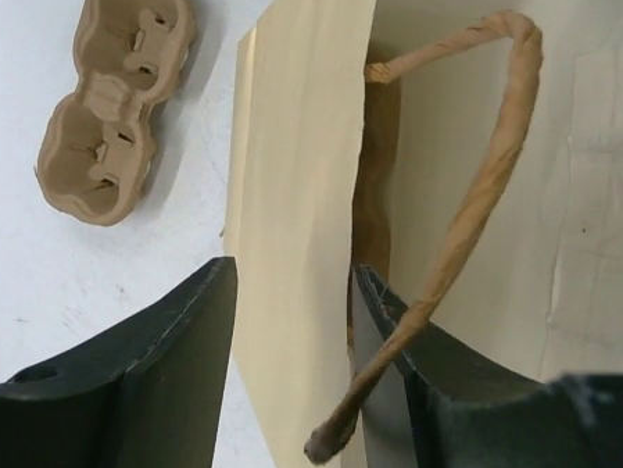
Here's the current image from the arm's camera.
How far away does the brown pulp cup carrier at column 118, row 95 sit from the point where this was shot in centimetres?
44.5 centimetres.

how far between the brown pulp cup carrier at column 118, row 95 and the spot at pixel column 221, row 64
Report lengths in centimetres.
9.1 centimetres.

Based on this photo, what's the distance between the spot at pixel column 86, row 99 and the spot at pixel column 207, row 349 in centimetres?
41.6 centimetres.

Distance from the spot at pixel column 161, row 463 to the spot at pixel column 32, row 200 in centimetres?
54.4 centimetres.

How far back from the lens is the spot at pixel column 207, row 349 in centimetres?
11.2 centimetres.

